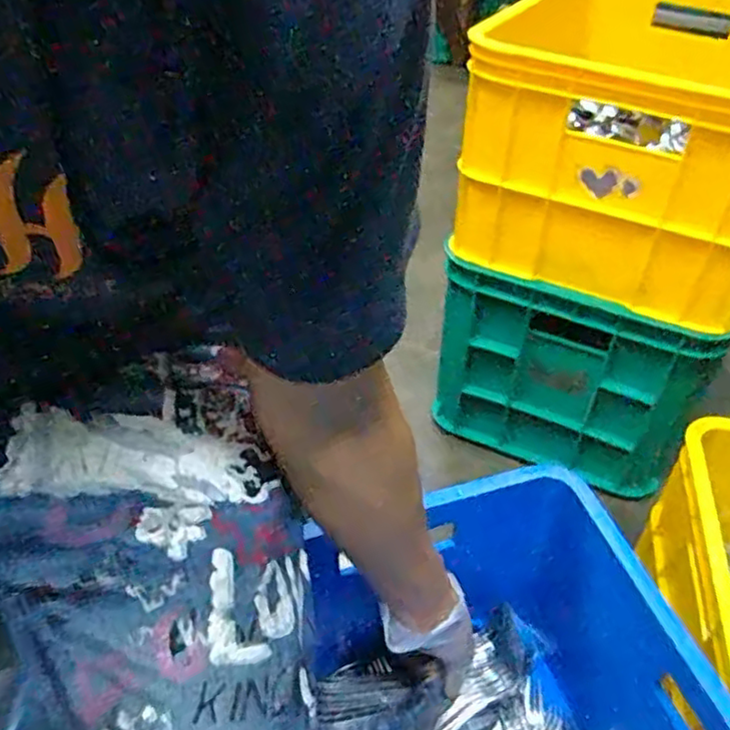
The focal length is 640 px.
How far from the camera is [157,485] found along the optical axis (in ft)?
1.200

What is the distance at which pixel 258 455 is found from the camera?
0.412 metres

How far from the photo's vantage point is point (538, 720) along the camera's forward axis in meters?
0.632

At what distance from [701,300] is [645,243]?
3.46 inches

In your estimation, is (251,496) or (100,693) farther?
(251,496)

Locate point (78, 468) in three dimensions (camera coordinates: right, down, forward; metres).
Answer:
(-0.154, 0.057, 0.361)

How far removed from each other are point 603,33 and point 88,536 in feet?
3.428

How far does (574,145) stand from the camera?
650 mm

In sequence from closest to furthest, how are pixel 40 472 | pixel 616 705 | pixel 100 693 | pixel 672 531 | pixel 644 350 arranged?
pixel 100 693, pixel 40 472, pixel 616 705, pixel 672 531, pixel 644 350

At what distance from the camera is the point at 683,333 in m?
0.696

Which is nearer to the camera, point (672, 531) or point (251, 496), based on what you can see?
point (251, 496)

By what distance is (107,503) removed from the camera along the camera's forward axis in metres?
0.357

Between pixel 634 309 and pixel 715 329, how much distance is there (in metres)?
0.089

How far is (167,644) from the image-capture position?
326mm

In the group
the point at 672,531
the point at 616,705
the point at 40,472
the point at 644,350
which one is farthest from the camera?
the point at 644,350

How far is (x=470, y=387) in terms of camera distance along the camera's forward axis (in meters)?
0.884

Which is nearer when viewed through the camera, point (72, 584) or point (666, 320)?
point (72, 584)

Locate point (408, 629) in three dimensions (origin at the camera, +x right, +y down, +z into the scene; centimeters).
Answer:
(3.7, 22.6, 53.5)

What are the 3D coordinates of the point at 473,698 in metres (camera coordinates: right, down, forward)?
(0.109, 0.338, 0.625)

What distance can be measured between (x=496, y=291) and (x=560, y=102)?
22.8cm

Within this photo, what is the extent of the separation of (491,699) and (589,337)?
42.4cm

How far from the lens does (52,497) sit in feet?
1.150

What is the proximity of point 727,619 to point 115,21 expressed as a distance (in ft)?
1.934
